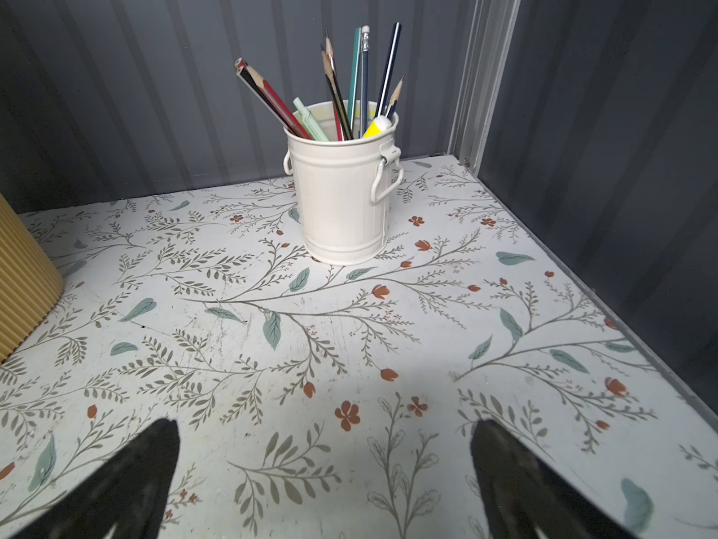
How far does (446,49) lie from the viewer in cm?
40.5

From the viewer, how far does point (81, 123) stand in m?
0.350

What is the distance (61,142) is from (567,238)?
2.065ft

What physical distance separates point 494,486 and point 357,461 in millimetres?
113

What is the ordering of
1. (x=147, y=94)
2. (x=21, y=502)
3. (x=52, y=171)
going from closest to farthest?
1. (x=21, y=502)
2. (x=147, y=94)
3. (x=52, y=171)

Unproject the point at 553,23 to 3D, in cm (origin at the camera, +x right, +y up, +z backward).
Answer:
(19.3, 23.1, -32.2)

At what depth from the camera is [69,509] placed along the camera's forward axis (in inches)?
2.20

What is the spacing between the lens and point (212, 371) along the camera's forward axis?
0.219 metres

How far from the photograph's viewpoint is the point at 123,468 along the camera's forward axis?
67 millimetres

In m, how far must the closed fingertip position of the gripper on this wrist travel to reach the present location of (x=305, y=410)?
0.117

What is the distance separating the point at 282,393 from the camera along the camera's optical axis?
20.9 centimetres

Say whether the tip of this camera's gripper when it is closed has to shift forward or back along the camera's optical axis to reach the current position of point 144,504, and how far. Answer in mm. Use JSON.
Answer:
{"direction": "back", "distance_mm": 20}

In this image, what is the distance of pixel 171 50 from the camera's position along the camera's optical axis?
33.0 cm

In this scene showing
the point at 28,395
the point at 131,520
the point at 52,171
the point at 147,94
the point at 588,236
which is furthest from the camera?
the point at 52,171

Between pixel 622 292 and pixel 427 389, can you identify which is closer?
pixel 427 389

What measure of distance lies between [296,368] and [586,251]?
12.11 inches

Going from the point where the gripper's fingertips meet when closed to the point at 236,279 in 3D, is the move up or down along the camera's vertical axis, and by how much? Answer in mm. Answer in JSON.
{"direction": "up", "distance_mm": 40}

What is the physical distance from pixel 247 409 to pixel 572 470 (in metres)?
0.195

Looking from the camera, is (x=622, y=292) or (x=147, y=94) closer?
(x=622, y=292)

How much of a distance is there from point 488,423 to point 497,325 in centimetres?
17.0

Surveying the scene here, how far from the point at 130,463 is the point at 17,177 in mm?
540

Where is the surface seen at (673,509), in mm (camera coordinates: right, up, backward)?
(157, -113, -174)

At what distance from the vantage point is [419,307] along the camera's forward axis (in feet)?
0.858

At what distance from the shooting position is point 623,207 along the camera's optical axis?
0.945 ft

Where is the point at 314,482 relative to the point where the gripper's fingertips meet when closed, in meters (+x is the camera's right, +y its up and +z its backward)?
(-0.015, -0.066, -0.080)

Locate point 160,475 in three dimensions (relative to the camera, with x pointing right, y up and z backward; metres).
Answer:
(-0.056, -0.054, -0.080)

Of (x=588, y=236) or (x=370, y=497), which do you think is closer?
(x=370, y=497)
